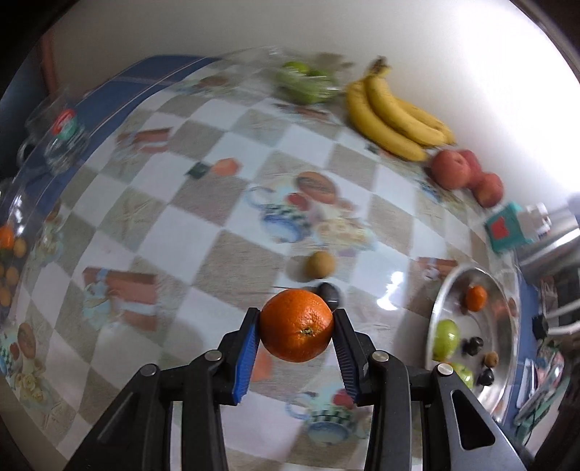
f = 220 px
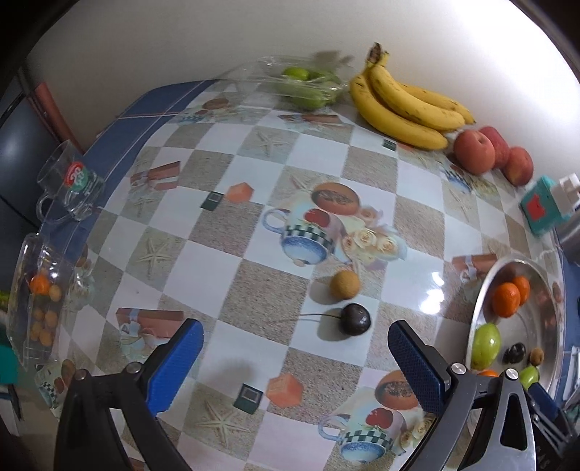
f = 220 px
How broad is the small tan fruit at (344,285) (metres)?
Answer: 0.026 meters.
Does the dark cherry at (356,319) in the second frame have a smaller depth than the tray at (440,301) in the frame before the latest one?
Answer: Yes.
